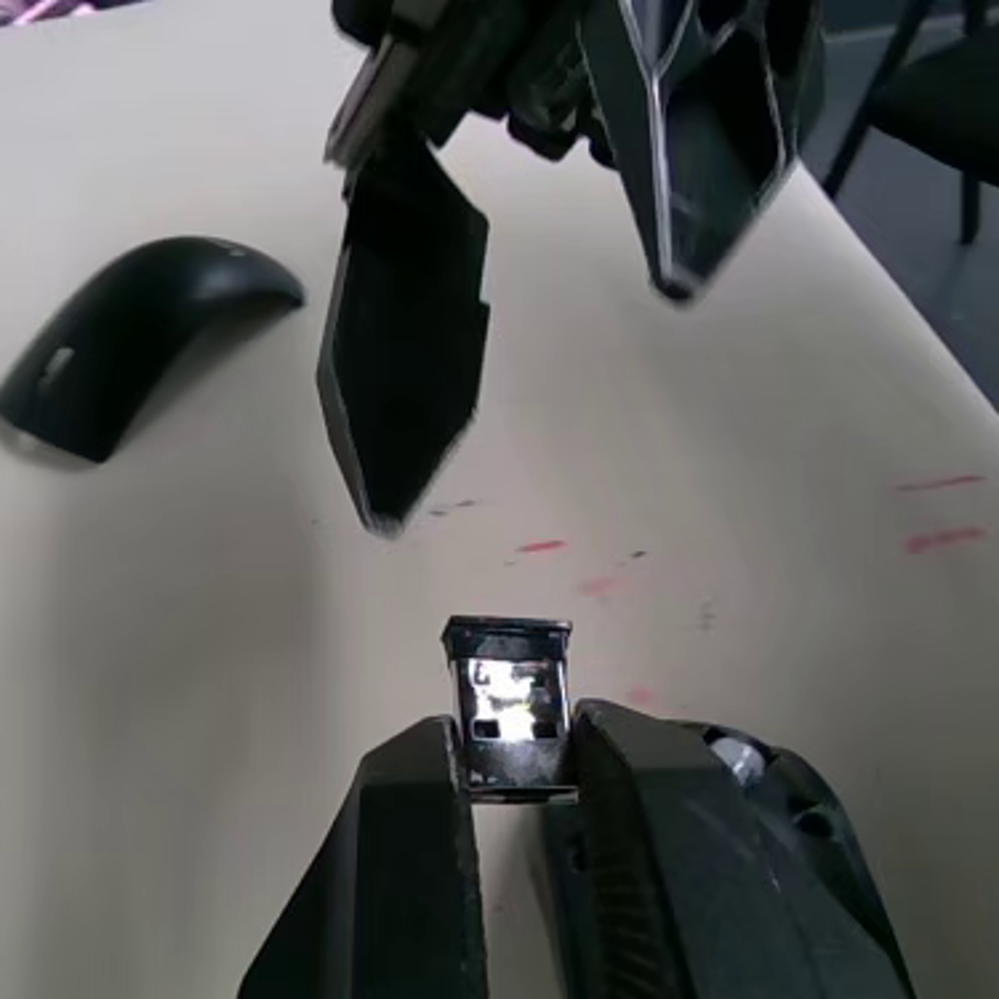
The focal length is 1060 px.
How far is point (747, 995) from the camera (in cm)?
6.2
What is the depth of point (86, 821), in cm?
24.0
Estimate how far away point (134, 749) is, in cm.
25.1
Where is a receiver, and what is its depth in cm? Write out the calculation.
Position in the image: (512, 709)
Endpoints: (459, 708), (568, 708)
Span in pixels = 568 - 459 = 109 px
Actual span: about 1.1 cm
Depth = focal length * actual span / span in pixels = 1060 * 1.1 / 109 = 10.7 cm
